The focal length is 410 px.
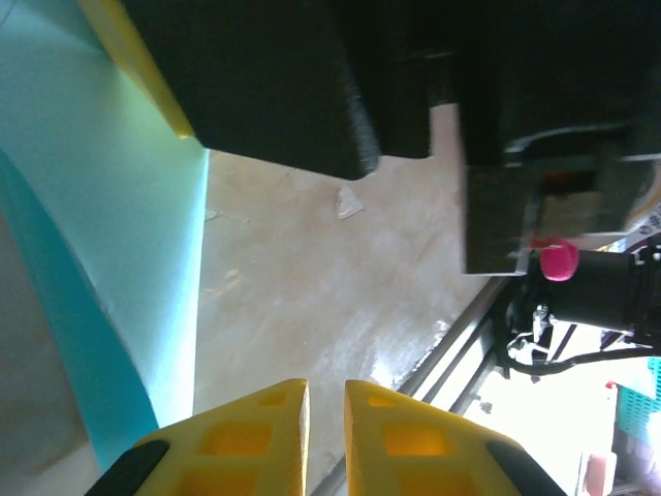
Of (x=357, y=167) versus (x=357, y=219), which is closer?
(x=357, y=167)

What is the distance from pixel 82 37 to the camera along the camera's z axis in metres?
0.092

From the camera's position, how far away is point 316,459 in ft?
0.540

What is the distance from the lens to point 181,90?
0.239 feet

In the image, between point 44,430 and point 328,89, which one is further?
point 44,430

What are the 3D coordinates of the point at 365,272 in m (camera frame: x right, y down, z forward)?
(0.018, 0.009, 0.176)

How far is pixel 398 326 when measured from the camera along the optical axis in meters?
0.199

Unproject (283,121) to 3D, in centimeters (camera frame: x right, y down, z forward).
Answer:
(-0.7, -2.3, 7.3)

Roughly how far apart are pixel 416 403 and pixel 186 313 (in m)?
0.070

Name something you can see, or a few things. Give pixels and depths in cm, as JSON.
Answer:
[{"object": "paper", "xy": [103, 258], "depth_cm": 10.0}]

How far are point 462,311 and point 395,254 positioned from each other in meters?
0.086

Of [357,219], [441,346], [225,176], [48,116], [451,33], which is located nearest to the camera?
[451,33]

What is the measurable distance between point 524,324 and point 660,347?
85 millimetres

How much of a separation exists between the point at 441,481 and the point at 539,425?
424mm

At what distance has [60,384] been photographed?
9.5 cm

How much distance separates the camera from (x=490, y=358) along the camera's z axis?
0.960 ft

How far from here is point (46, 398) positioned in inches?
3.67

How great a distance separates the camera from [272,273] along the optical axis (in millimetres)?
139
